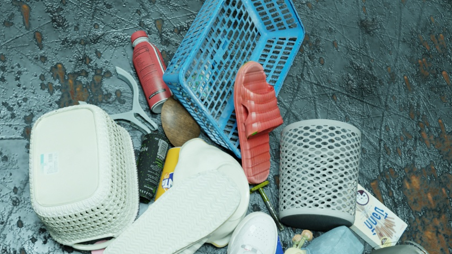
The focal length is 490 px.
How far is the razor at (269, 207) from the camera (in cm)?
99.8
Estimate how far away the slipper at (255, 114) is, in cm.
95.7
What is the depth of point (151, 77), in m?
0.993
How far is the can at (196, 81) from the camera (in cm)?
103.7
